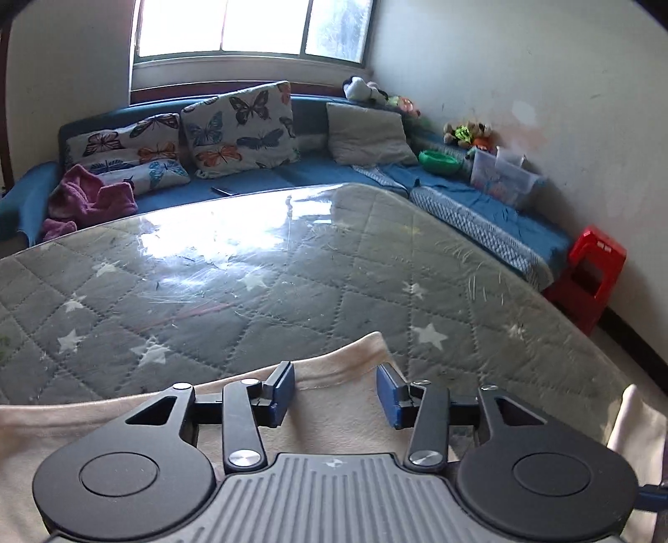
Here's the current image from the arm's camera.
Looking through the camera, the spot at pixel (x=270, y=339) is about 19.9 cm away.
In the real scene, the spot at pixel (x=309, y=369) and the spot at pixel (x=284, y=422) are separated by 3.6 cm, point to point.
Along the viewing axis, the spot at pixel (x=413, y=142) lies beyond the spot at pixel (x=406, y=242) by 168.9 cm.
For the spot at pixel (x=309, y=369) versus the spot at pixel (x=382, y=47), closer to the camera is the spot at pixel (x=309, y=369).
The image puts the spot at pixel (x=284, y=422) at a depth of 14.9 cm.
